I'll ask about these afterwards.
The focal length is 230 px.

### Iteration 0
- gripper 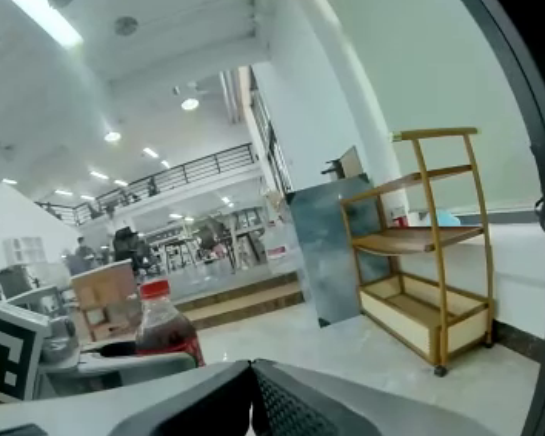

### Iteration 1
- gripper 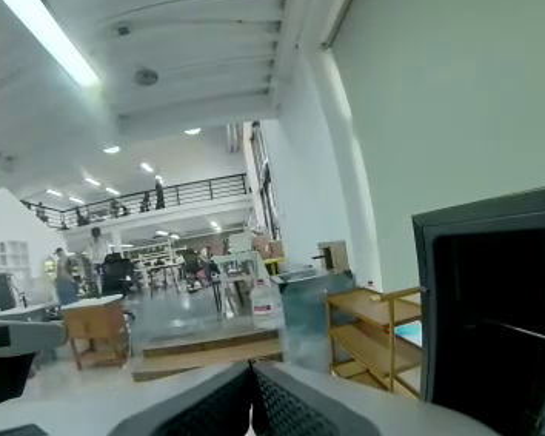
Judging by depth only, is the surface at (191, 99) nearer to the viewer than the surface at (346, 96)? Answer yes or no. No
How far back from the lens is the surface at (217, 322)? 8.3 feet
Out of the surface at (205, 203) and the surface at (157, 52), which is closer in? The surface at (157, 52)
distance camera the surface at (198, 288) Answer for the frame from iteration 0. 7.9 feet
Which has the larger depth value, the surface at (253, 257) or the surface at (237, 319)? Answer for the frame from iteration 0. The surface at (253, 257)
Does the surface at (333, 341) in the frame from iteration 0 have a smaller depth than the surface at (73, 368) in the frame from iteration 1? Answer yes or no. Yes
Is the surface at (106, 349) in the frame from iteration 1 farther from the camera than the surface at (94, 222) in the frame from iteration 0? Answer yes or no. No
